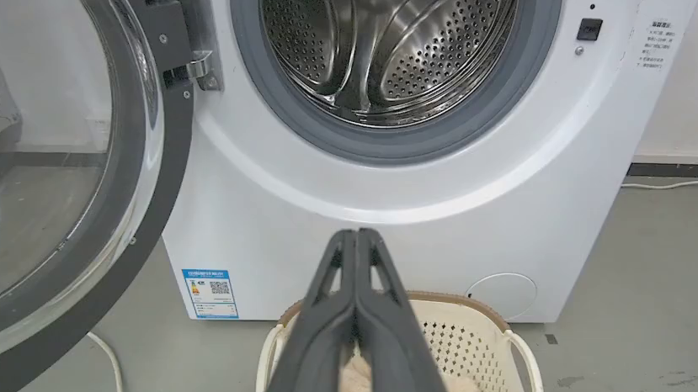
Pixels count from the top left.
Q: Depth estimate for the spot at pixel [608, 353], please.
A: I'd estimate 25.1 inches.
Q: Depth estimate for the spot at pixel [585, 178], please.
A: I'd estimate 19.6 inches.
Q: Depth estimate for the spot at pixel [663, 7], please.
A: I'd estimate 15.4 inches.
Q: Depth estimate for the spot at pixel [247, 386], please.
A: I'd estimate 23.5 inches.
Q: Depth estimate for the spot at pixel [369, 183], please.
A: I'd estimate 21.0 inches.
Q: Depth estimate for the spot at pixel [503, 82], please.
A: I'd estimate 18.2 inches.
